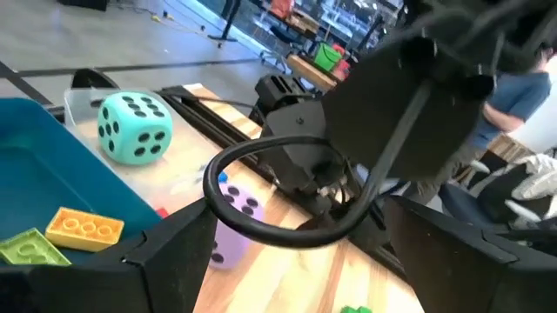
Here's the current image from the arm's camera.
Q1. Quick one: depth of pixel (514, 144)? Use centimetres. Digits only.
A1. 367.6

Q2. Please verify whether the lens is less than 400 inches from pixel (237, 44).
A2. Yep

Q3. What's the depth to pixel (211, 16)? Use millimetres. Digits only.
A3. 4690

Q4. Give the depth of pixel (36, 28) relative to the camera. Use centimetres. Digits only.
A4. 219.1

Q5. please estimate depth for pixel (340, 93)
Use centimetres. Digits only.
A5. 13.0

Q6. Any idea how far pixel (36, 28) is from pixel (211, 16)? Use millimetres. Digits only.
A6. 2946

